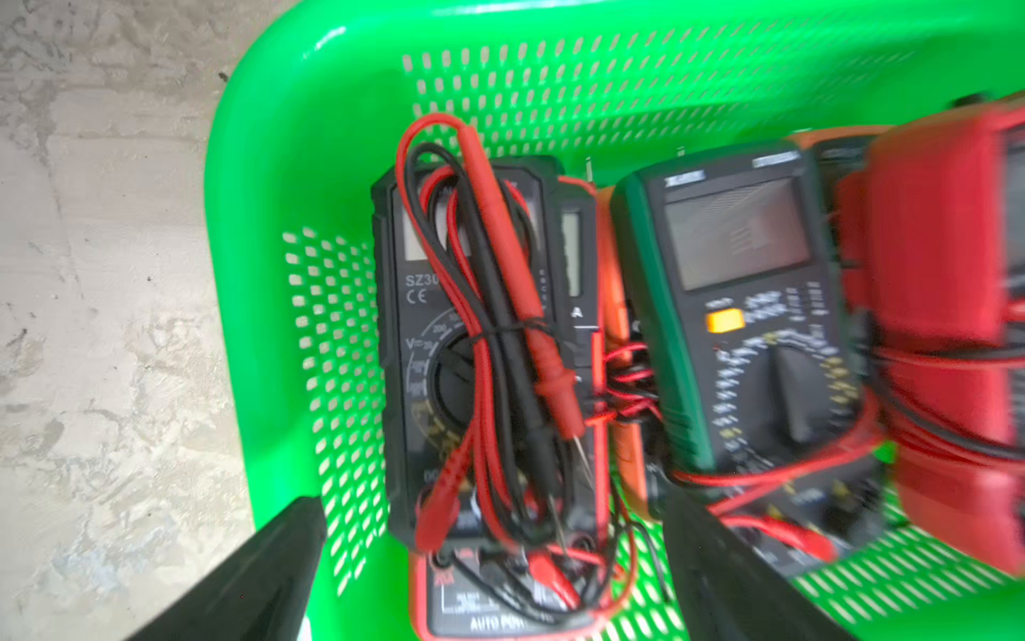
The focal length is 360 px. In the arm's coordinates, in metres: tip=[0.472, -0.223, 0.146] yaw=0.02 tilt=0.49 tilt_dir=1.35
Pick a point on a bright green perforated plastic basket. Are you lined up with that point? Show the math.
Bright green perforated plastic basket: at (249, 222)
Where the gripper would land: (495, 513)
Error right in the image ≈ -0.073 m
Error up in the image ≈ 0.075 m
Image right, in the arm's axes = (cos(yaw), sin(yaw)) = (cos(0.02), sin(0.02)) = (1.000, 0.020)
Image up, in the arm's axes = (-sin(yaw), cos(yaw)) = (-0.020, 1.000)
Move = error right × image right + error up × image up = -0.073 × (1.000, 0.020) + 0.075 × (-0.020, 1.000) = (-0.074, 0.074) m
Target = tip + move = (0.472, -0.223) + (-0.074, 0.074) = (0.398, -0.149) m
Distance to move = √((-0.074)² + 0.074²) = 0.105 m
Lined up (within 0.02 m)? 0.105 ≥ 0.02, so no
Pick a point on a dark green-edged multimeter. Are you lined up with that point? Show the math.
Dark green-edged multimeter: at (749, 310)
Where the gripper would land: (495, 513)
Error right in the image ≈ 0.105 m
Error up in the image ≈ 0.051 m
Image right, in the arm's axes = (cos(yaw), sin(yaw)) = (cos(0.02), sin(0.02)) = (1.000, 0.020)
Image up, in the arm's axes = (-sin(yaw), cos(yaw)) = (-0.020, 1.000)
Move = error right × image right + error up × image up = 0.105 × (1.000, 0.020) + 0.051 × (-0.020, 1.000) = (0.104, 0.053) m
Target = tip + move = (0.472, -0.223) + (0.104, 0.053) = (0.576, -0.170) m
Distance to move = √(0.104² + 0.053²) = 0.117 m
Lined up (within 0.02 m)? 0.117 ≥ 0.02, so no
